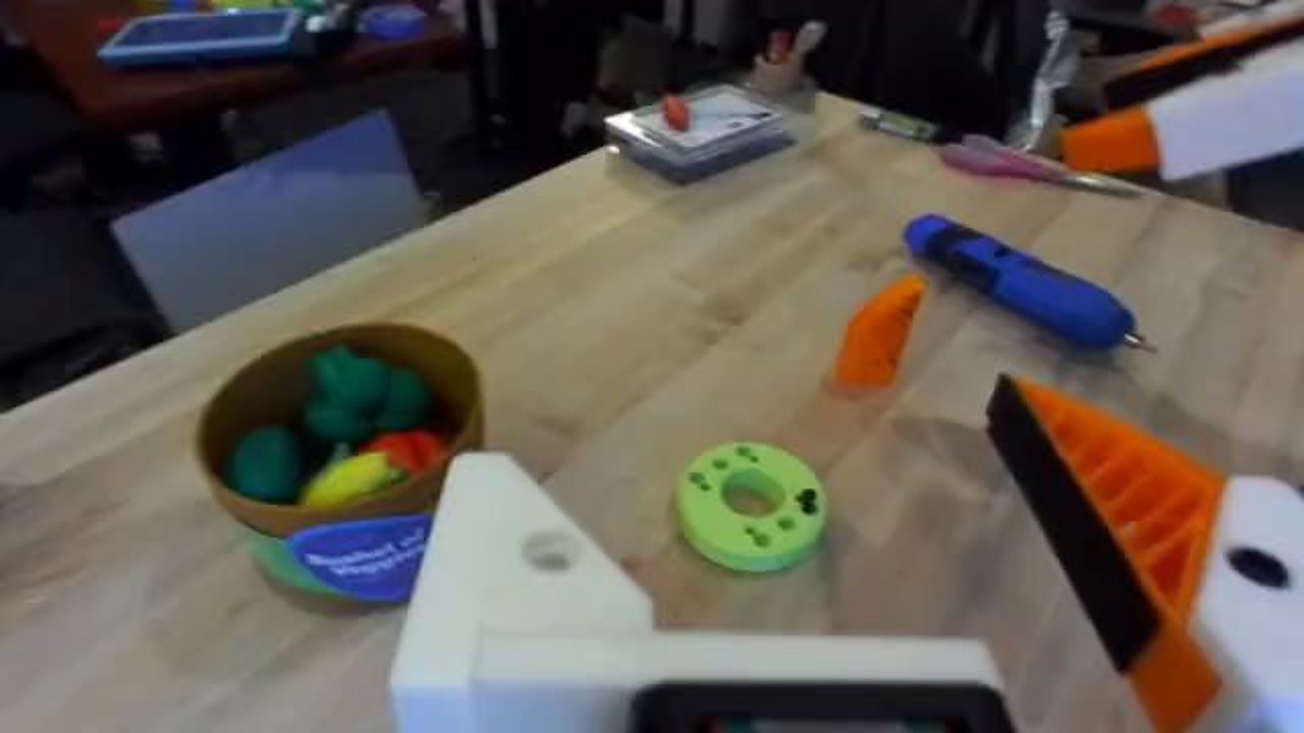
Q: Quick one: is the blue screwdriver under 8.8 cm wide? Yes or no?
A: Yes
Q: What distance is the blue screwdriver from the camera at in centimeters? Use a full sentence.
A: Looking through the camera, the blue screwdriver is about 60.7 cm away.
Q: Give me the depth of the orange wedge. Answer in centimeters. Use a full sentence.
A: From where the picture was taken, the orange wedge is about 51.7 cm away.
